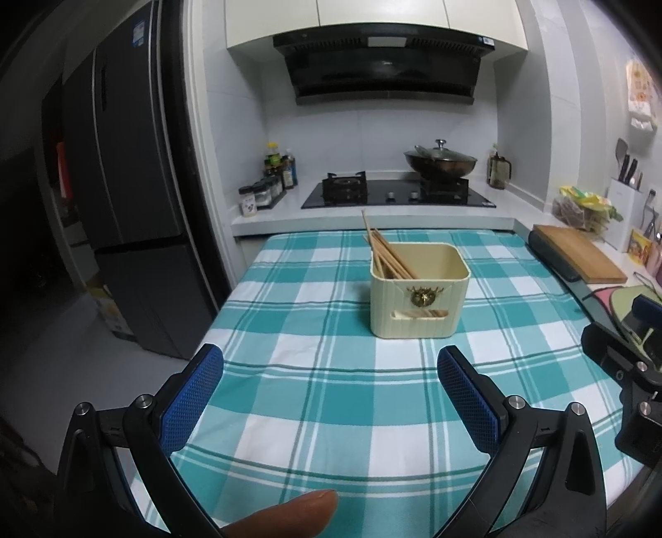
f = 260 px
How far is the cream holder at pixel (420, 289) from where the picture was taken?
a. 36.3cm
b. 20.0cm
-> a
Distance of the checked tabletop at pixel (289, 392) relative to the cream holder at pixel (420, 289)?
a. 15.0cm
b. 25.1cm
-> b
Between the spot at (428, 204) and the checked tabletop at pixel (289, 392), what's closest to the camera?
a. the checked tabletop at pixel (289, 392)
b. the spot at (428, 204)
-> a
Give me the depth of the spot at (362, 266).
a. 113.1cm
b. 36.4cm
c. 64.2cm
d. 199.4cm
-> c
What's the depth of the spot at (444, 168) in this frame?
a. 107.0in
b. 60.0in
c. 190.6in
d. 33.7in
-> d
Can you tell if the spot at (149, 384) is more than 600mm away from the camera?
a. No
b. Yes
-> b
